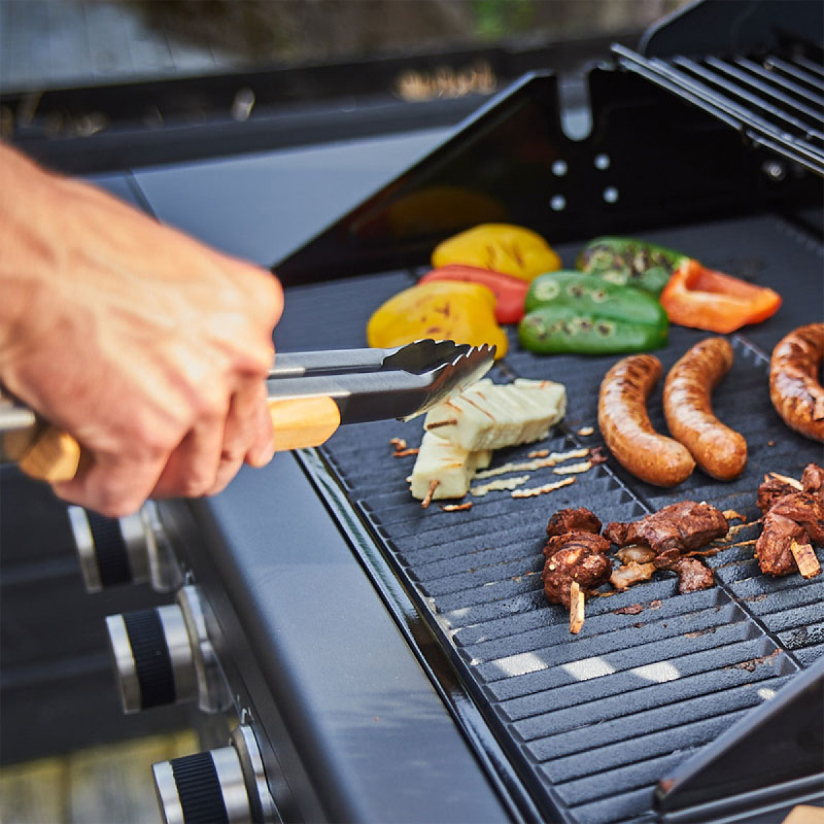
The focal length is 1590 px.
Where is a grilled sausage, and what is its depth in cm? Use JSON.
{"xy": [699, 408], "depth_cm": 89.4}
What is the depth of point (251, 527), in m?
0.836
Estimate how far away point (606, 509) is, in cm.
85.7
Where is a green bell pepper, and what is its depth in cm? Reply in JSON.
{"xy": [589, 317], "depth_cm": 100.7}
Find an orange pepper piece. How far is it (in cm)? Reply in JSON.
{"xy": [715, 299], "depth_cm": 101.1}
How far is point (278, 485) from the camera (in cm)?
87.0
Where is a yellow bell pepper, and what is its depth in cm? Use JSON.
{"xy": [438, 316], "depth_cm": 100.3}
